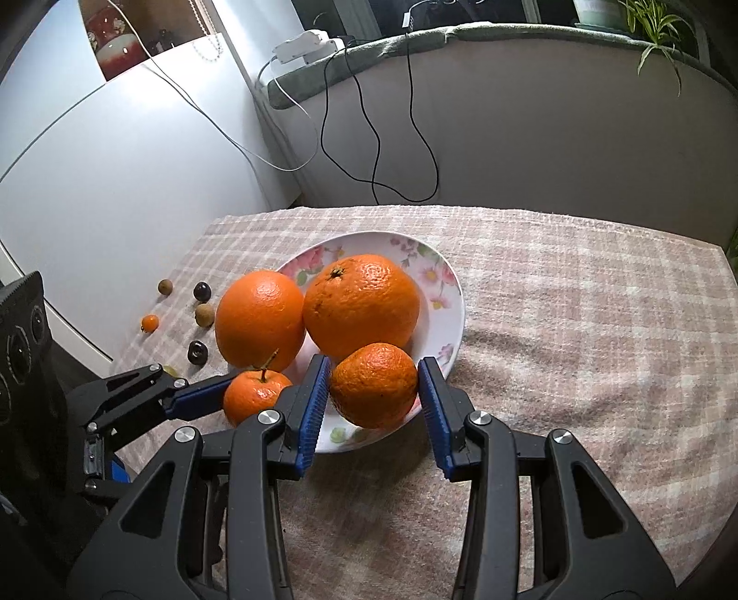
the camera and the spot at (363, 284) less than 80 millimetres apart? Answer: No
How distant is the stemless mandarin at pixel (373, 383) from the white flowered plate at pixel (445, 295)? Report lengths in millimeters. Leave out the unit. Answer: 92
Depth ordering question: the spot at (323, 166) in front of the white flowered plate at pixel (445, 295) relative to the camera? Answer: No
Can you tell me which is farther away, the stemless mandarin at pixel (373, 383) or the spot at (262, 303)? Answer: spot at (262, 303)
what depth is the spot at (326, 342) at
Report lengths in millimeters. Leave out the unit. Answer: 164
